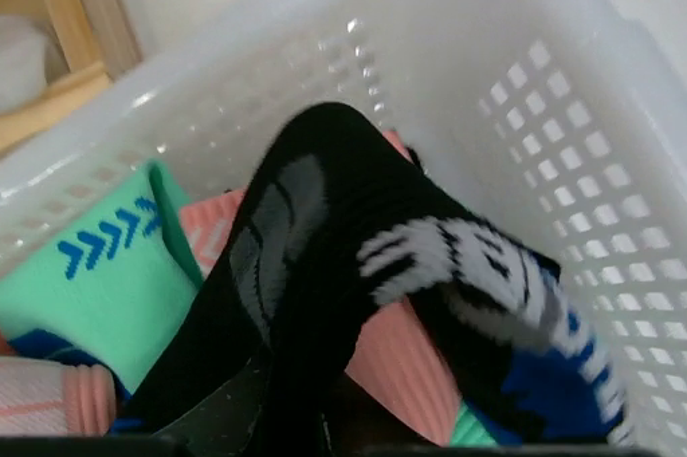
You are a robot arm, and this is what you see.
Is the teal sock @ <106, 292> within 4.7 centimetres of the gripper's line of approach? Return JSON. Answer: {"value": false}
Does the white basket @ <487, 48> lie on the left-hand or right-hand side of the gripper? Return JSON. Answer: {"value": "right"}
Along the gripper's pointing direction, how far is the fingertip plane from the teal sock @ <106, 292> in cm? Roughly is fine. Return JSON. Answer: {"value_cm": 2}
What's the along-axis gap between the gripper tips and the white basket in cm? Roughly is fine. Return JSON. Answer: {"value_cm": 8}
